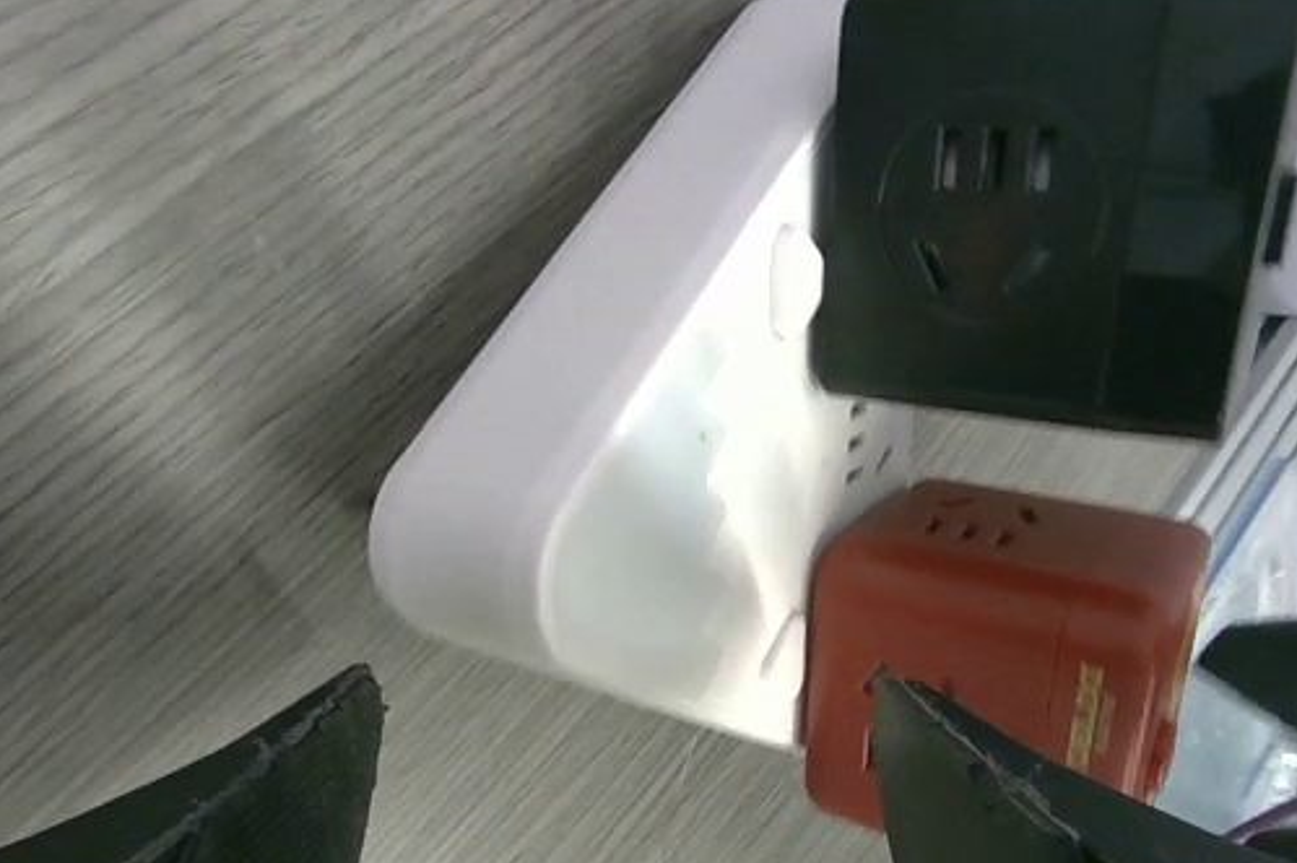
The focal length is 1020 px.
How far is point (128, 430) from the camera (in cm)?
13.2
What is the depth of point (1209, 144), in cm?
12.5
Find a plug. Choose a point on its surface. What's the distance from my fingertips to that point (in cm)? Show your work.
Where the fingertips would meet: pixel (634, 687), depth ≈ 14.9 cm
Plug: pixel (1007, 635), depth ≈ 16.1 cm
Forward = object depth - fingertip depth = 16.1 - 14.9 = 1.2 cm
Right of the fingertips ≈ 5.9 cm
Down from the fingertips ≈ -0.7 cm
Straight-line distance = √(forward² + right² + down²) = √(1.2² + 5.9² + (-0.7)²) = 6.1 cm
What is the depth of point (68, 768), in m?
0.138
